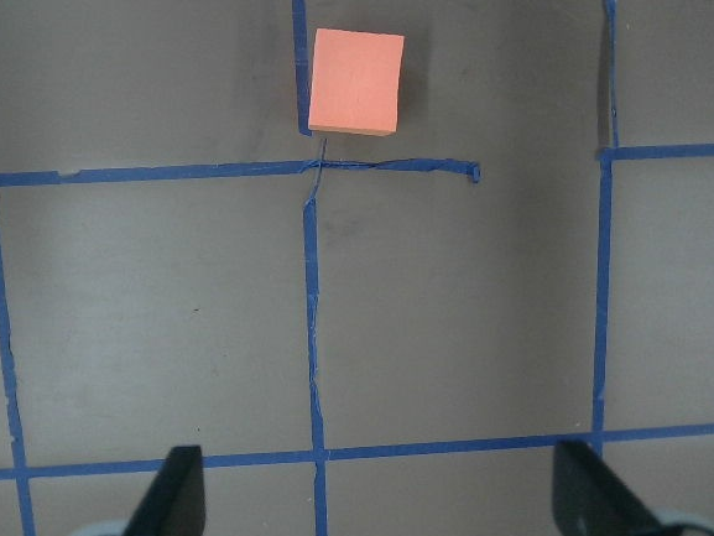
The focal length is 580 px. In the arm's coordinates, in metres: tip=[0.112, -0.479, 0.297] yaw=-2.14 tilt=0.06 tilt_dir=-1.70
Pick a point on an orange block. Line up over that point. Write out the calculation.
Orange block: pixel (355, 64)
Going straight down, the gripper lands at: (329, 292)
Offset right in the image ≈ 0.019 m
Offset up in the image ≈ 0.162 m
Image right, in the arm's axes = (cos(yaw), sin(yaw)) = (cos(-2.14), sin(-2.14)) = (-0.539, -0.842)
Image up, in the arm's axes = (-sin(yaw), cos(yaw)) = (0.842, -0.539)
Move = offset right * image right + offset up * image up = 0.019 * (-0.539, -0.842) + 0.162 * (0.842, -0.539) = (0.126, -0.103) m
New position = tip + move = (0.112, -0.479) + (0.126, -0.103) = (0.238, -0.582) m
Length of the move = sqrt(0.126^2 + (-0.103)^2) = 0.163 m
Lined up before moving (within 0.02 m)? 0.163 >= 0.02, so no
